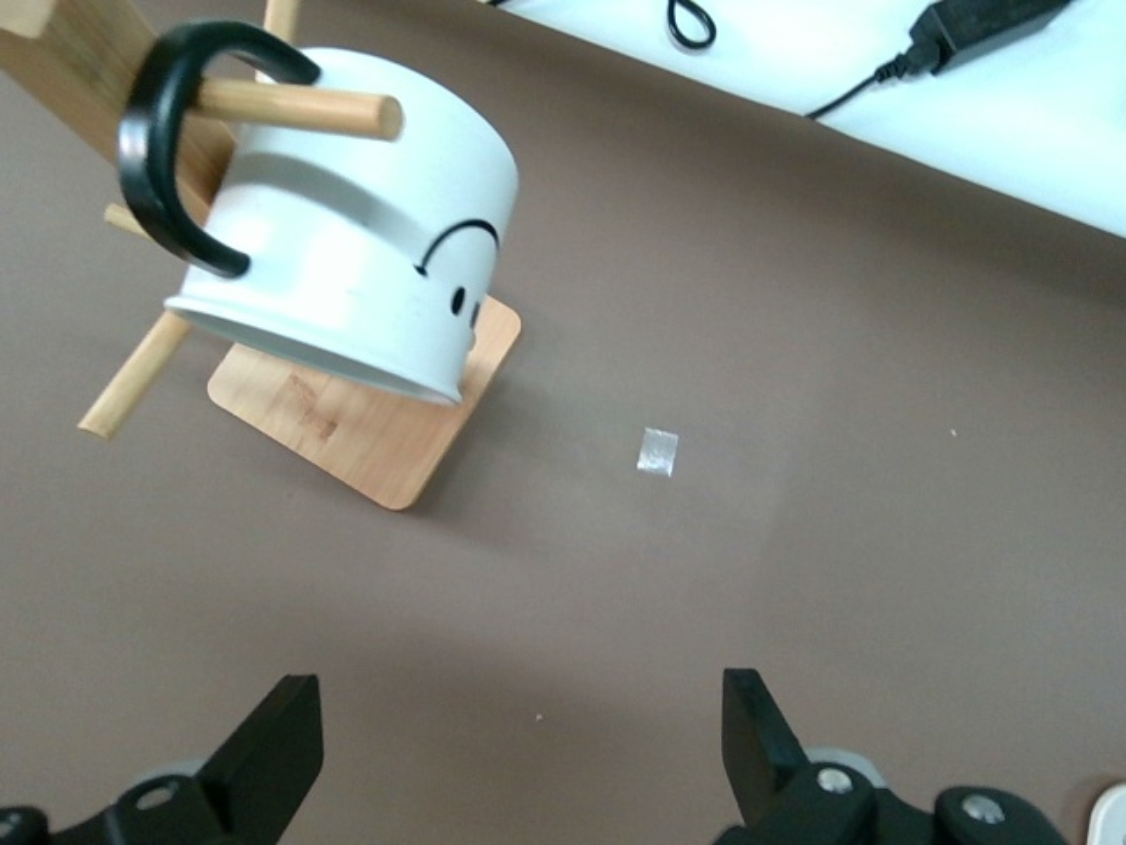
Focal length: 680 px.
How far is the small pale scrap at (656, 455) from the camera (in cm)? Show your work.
Real size ≈ 3.1 cm
Edges: (653, 474), (662, 431)
Apparent size = sqrt((662 - 653)^2 + (474 - 431)^2) = 44 px
Distance = focal length * real size / apparent size = 680 * 3.1 / 44 = 47.9 cm
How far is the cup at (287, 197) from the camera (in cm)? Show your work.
Real size ≈ 10.6 cm
Edges: (119, 151), (496, 254)
Apparent size = sqrt((496 - 119)^2 + (254 - 151)^2) = 391 px
Distance = focal length * real size / apparent size = 680 * 10.6 / 391 = 18.4 cm
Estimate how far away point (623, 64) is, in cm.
51.4
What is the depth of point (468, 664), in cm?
44.7
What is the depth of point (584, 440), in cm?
47.3
